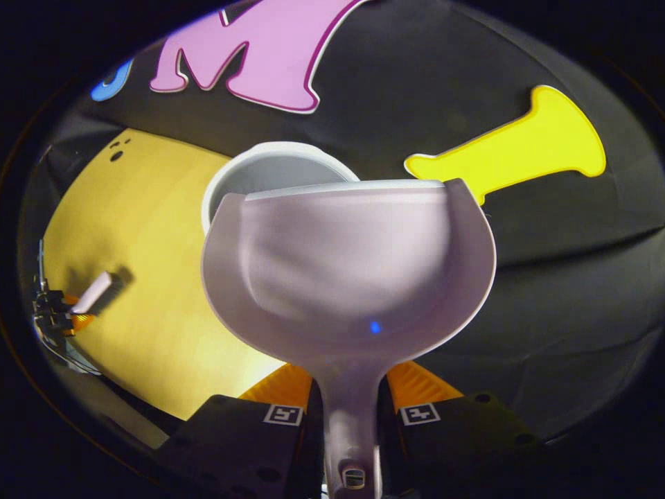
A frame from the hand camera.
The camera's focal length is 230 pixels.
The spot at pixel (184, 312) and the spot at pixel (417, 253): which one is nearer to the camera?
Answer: The spot at pixel (417, 253).
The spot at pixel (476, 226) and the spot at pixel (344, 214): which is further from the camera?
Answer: The spot at pixel (344, 214).
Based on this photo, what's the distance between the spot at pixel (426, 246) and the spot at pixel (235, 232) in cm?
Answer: 16.3 centimeters.
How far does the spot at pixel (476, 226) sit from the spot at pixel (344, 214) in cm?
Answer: 10.6 centimeters.
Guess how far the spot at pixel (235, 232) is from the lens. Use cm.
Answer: 18.3 centimeters.
